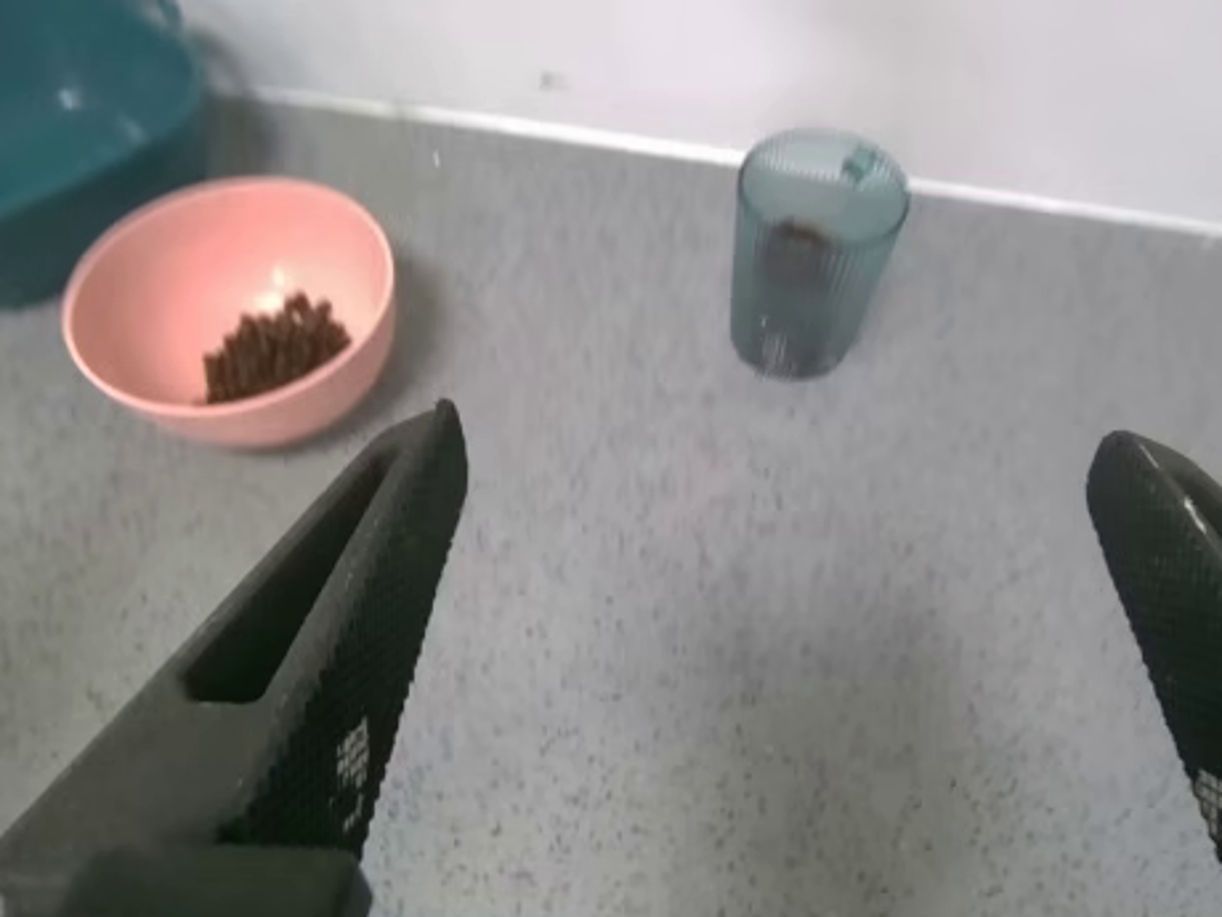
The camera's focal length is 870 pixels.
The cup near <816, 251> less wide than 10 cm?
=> yes
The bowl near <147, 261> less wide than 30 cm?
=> yes
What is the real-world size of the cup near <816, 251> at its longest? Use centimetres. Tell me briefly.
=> Lengthwise, the cup near <816, 251> comes in at around 12.6 cm.
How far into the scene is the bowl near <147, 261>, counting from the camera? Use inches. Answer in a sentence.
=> In this image, the depth of the bowl near <147, 261> is roughly 17.0 in.
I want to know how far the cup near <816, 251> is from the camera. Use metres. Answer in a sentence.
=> Seen from the camera, the cup near <816, 251> lies at a depth of 0.398 m.
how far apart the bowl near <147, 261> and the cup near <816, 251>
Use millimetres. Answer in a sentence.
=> A straight line from the bowl near <147, 261> to the cup near <816, 251> would be 334 mm long.
